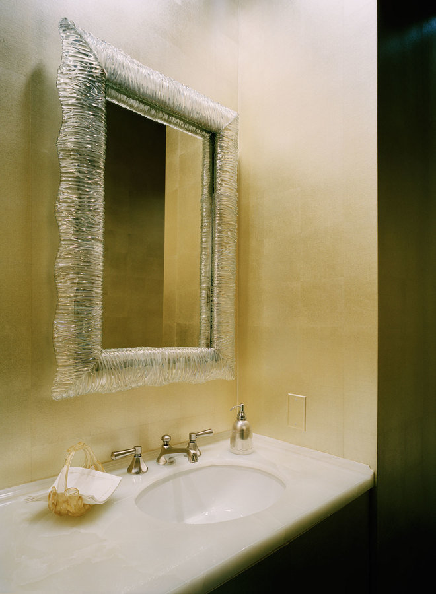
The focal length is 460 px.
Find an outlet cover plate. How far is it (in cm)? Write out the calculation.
Position in the image: (296, 412)
Opposite edges: (294, 394), (298, 428)
Span in the image = √((298 − 294)² + (428 − 394)²) = 34 px
Real span ≈ 11.5 cm
Depth = focal length × real span / span in the image = 460 × 11.5 / 34 = 155.6 cm
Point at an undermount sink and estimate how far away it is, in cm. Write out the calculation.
Position in the image: (211, 494)
Opposite edges: (135, 502), (285, 486)
Span in the image = √((285 − 135)² + (502 − 486)²) = 151 px
Real span ≈ 45.0 cm
Depth = focal length × real span / span in the image = 460 × 45.0 / 151 = 137.1 cm
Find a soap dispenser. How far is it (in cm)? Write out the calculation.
Position in the image: (241, 433)
Opposite edges: (240, 404), (242, 453)
Span in the image = √((242 − 240)² + (453 − 404)²) = 49 px
Real span ≈ 16.2 cm
Depth = focal length × real span / span in the image = 460 × 16.2 / 49 = 152.1 cm
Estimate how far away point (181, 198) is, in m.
1.543
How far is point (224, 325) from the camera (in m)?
1.592
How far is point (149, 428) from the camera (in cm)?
146.6
